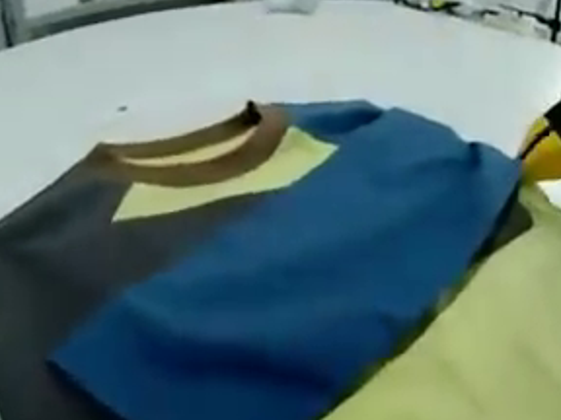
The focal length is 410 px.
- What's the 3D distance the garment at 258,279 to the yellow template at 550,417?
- Roughly 13.9 centimeters.
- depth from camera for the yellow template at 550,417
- The yellow template at 550,417 sits about 12.6 centimeters away.
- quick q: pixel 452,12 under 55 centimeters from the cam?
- No.
